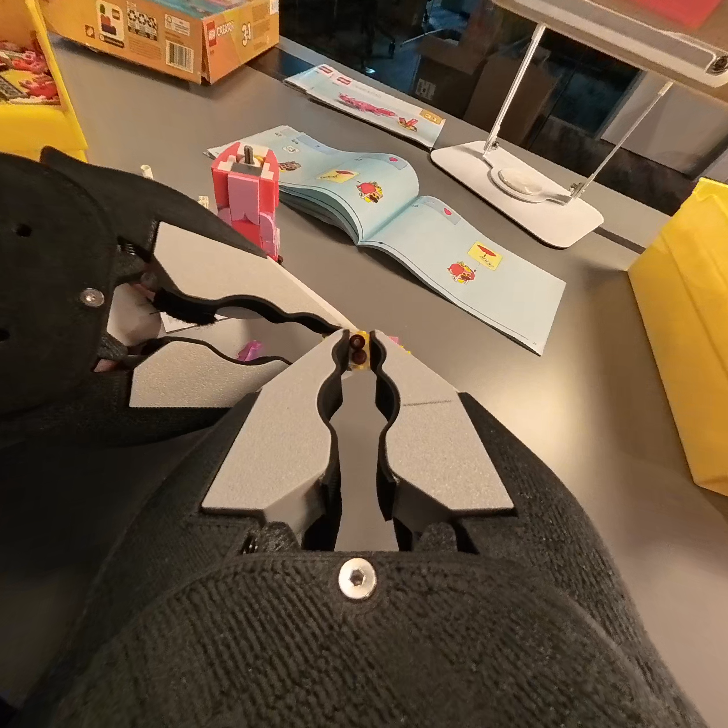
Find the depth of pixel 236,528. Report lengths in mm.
Approx. 61 millimeters.

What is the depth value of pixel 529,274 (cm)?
Approx. 33.3 centimeters.

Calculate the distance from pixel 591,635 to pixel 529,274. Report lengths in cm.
Approx. 34.8 centimeters.

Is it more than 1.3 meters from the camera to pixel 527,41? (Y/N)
Y.

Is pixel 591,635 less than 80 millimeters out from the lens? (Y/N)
Y.

